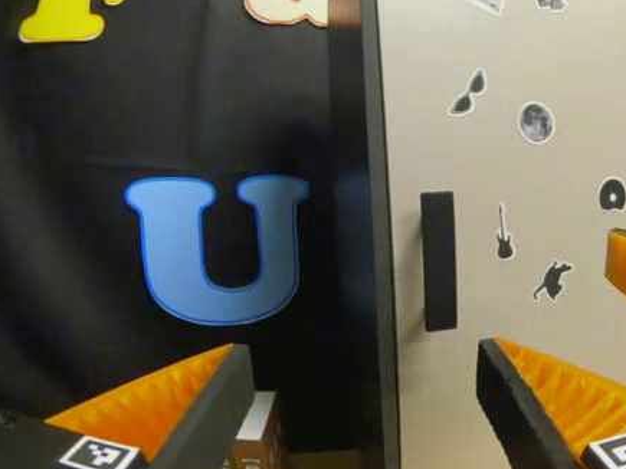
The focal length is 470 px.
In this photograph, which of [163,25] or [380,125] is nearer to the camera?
[380,125]

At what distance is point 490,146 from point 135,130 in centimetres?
59.6

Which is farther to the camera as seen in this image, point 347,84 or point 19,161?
point 19,161

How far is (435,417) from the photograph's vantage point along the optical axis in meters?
0.445

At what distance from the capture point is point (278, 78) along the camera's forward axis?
80.6 cm

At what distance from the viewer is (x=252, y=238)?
2.672ft

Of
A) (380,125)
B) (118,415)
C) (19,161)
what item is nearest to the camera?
(118,415)

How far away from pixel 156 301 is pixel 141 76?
45.0cm

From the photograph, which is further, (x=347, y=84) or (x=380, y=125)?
(x=347, y=84)

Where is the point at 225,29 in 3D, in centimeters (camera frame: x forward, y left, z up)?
(77.0, 17.4, 42.5)

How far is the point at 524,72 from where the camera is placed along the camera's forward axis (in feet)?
1.342

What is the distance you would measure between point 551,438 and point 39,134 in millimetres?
848

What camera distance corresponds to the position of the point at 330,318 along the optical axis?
858 millimetres

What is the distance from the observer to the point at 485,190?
0.418m

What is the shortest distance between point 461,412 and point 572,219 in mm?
259

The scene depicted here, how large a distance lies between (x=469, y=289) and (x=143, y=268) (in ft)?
1.839

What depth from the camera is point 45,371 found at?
2.400ft

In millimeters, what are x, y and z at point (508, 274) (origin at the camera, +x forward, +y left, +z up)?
(428, -190, -52)

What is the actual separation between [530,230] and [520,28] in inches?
9.66

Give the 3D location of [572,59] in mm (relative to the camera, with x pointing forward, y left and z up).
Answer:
(409, -284, 204)

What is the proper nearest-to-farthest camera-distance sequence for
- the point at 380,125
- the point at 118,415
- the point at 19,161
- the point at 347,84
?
the point at 118,415, the point at 380,125, the point at 347,84, the point at 19,161

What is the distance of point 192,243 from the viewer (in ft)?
2.586

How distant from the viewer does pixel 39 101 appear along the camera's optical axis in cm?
69.2
